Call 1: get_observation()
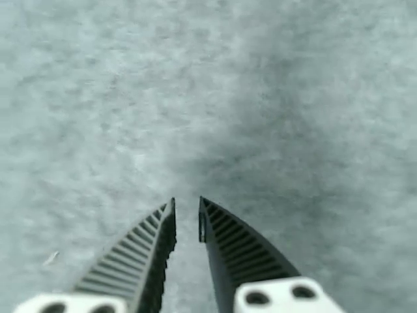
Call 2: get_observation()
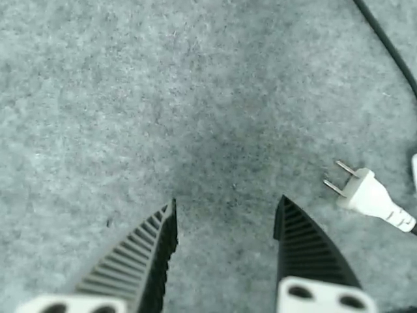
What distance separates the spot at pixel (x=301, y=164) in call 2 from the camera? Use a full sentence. The camera sees the spot at pixel (x=301, y=164) in call 2 at a depth of 16.5 centimeters.
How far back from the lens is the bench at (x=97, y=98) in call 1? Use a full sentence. As far as I can tell, the bench at (x=97, y=98) in call 1 is 17.5 centimeters from the camera.
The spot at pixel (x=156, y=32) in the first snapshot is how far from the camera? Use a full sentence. As far as I can tell, the spot at pixel (x=156, y=32) in the first snapshot is 17.9 centimeters from the camera.
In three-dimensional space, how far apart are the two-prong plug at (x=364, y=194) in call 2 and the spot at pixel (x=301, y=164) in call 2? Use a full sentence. In the real scene, the two-prong plug at (x=364, y=194) in call 2 and the spot at pixel (x=301, y=164) in call 2 are separated by 3.6 centimeters, point to point.
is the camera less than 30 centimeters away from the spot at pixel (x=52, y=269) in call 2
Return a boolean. true
